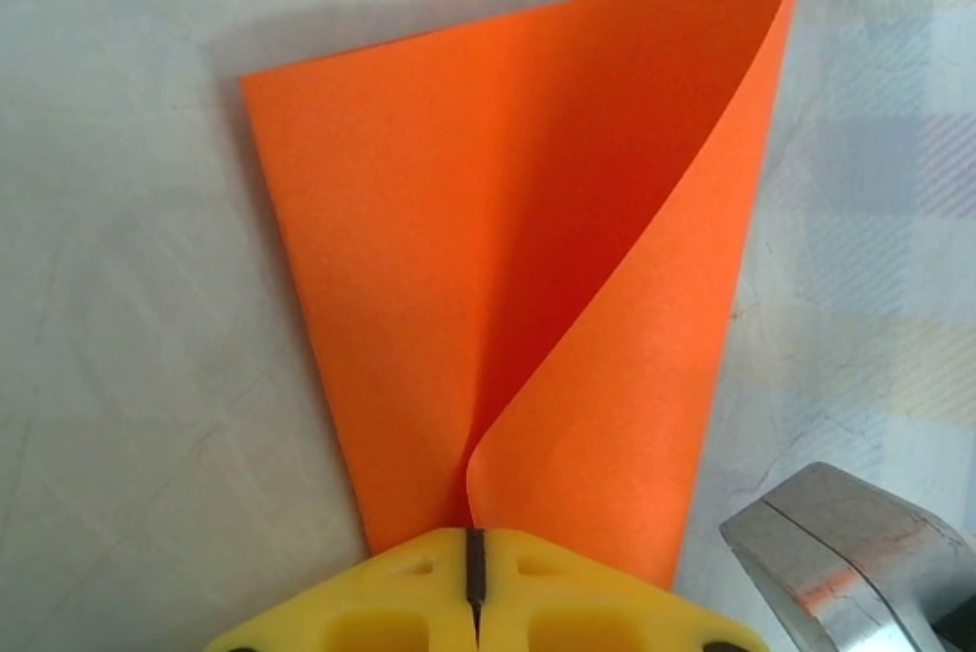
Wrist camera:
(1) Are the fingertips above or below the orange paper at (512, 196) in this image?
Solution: In the image, the fingertips are below the orange paper at (512, 196).
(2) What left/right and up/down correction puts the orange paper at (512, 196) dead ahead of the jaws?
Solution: Just 4mm to the right and 46mm up.
